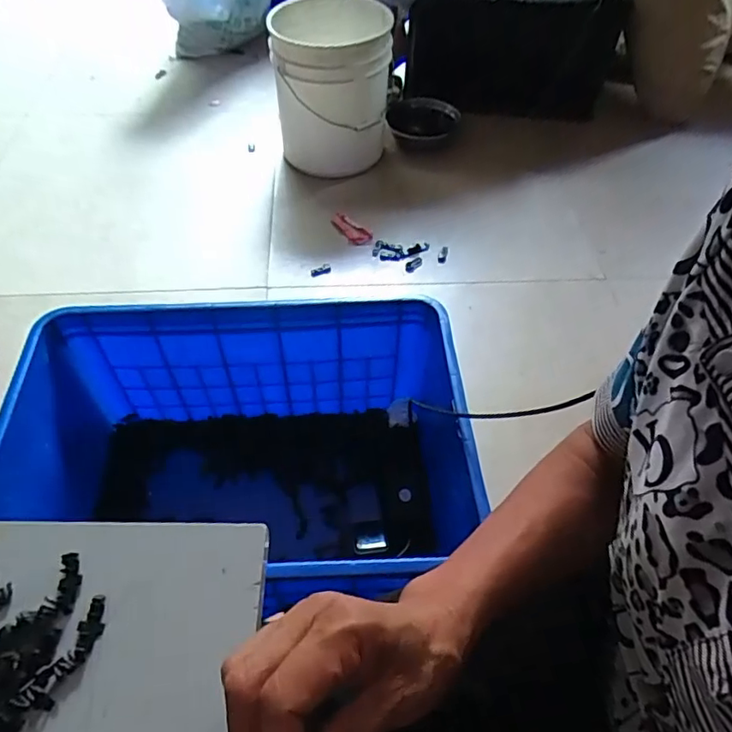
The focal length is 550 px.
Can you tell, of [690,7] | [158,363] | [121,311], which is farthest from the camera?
[690,7]

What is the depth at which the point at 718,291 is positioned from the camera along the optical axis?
0.26m

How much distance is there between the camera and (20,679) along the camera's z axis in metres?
0.29

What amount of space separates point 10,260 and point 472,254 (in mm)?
1176

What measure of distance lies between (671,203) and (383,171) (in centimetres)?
75.6

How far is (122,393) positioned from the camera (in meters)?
0.95

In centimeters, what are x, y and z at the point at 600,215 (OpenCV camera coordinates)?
(60.8, -39.0, 145.6)

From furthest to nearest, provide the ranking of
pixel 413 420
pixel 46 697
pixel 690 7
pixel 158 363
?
1. pixel 690 7
2. pixel 413 420
3. pixel 158 363
4. pixel 46 697

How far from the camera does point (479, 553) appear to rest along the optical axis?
33.4 centimetres

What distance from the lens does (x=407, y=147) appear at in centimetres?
161.2

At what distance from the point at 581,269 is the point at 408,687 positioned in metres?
1.28

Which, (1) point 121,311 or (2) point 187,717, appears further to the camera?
(1) point 121,311

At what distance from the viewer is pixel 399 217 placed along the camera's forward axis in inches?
56.87

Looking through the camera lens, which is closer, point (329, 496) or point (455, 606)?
point (455, 606)

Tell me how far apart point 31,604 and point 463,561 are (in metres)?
0.26

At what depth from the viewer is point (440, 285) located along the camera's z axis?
131.6 cm

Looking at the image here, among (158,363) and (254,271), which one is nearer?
(158,363)

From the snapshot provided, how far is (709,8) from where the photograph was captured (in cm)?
143.7

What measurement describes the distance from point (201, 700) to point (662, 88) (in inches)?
71.74

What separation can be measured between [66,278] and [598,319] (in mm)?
1347

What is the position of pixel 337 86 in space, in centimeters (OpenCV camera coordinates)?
(-7.0, -67.5, 135.5)

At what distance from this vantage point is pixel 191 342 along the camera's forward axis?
0.86m

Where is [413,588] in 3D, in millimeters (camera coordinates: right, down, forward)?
(27, 128, 311)
